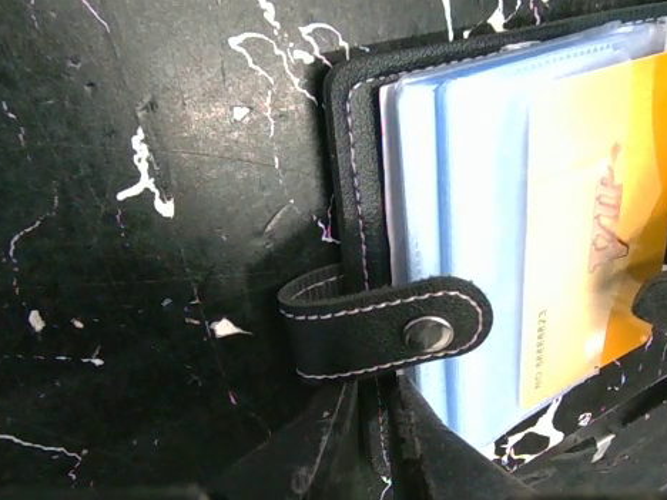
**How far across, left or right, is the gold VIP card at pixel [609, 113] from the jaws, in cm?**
5.4 cm right.

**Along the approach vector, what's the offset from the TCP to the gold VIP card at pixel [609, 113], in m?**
0.040 m.

